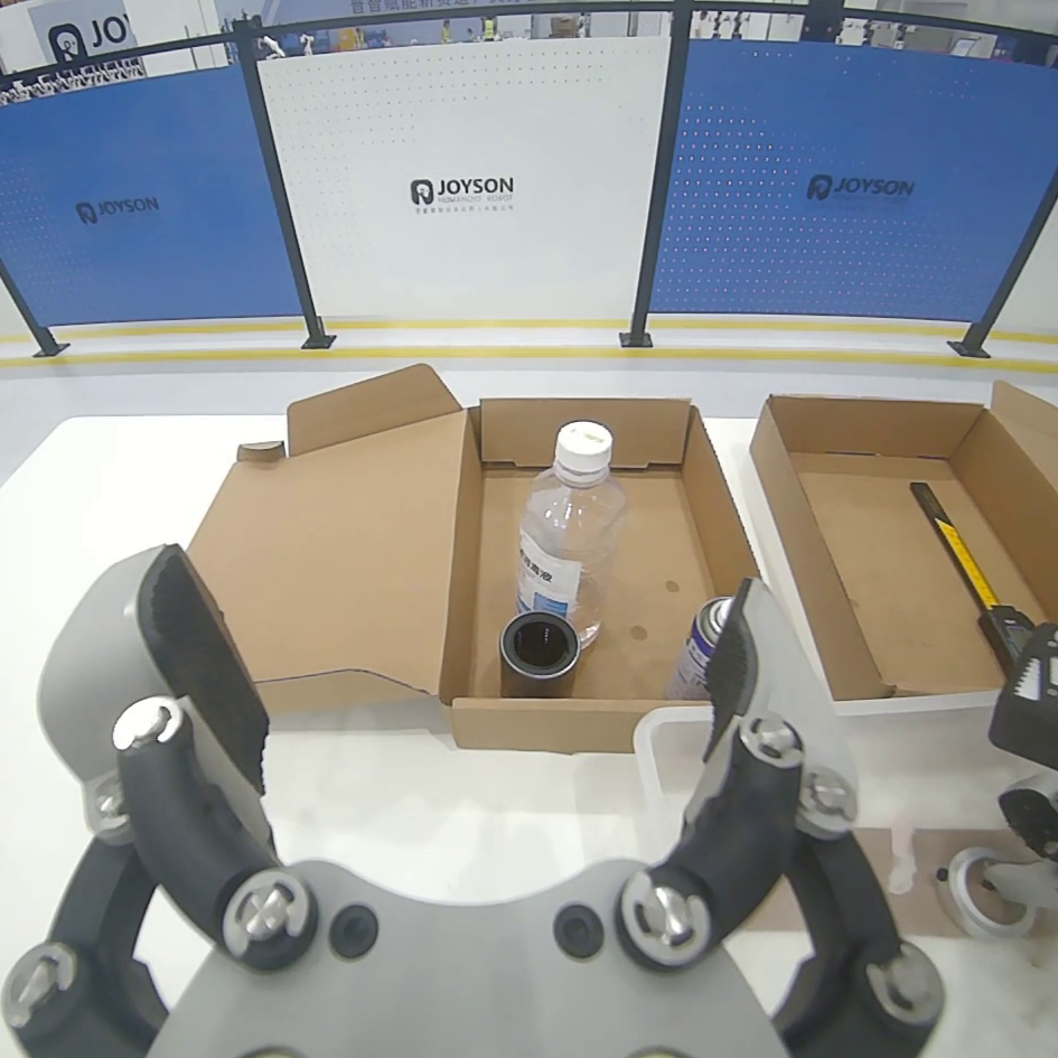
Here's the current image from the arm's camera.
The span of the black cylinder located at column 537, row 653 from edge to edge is 5.0 centimetres.
